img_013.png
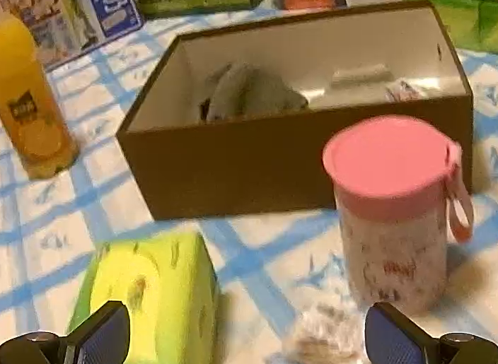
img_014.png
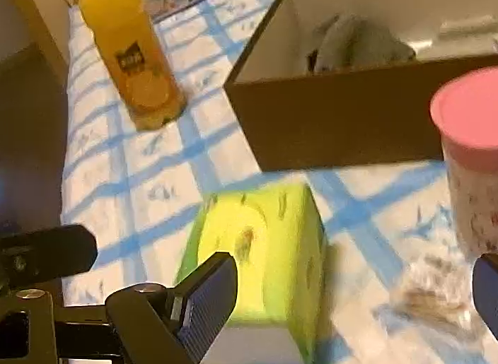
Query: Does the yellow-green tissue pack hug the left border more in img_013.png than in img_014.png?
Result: yes
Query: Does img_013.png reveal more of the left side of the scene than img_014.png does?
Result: no
